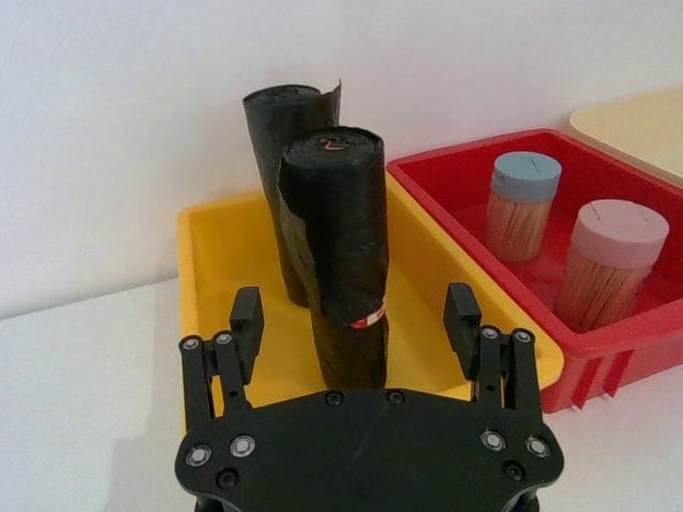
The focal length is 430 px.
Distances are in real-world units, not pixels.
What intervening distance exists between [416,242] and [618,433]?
17.7 cm

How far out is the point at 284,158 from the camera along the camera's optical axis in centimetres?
18.9

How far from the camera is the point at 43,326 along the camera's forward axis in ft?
1.194

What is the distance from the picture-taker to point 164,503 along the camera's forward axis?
244mm

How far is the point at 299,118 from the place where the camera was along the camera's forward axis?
0.838ft

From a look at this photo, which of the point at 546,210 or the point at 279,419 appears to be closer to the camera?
the point at 279,419

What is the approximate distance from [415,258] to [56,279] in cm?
31.3

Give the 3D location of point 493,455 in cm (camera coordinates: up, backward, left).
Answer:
(-4.6, -9.8, -3.5)

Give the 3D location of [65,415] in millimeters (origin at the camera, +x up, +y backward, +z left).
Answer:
(-110, -295, 191)

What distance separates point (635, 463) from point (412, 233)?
0.199 meters

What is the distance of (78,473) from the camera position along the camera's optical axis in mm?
262

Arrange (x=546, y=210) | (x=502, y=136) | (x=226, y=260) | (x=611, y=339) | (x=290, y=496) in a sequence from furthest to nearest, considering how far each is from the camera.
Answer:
(x=502, y=136)
(x=226, y=260)
(x=546, y=210)
(x=611, y=339)
(x=290, y=496)

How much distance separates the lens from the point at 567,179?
0.418 metres

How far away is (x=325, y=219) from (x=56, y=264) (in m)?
0.301

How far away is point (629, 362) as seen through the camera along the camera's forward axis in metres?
0.243

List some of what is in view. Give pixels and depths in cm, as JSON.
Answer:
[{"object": "yellow bin", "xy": [206, 232], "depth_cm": 37.2}, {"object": "garbage bag", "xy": [334, 229], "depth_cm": 19.2}]

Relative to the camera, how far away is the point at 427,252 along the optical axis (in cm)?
31.8

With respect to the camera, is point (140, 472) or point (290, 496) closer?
point (290, 496)
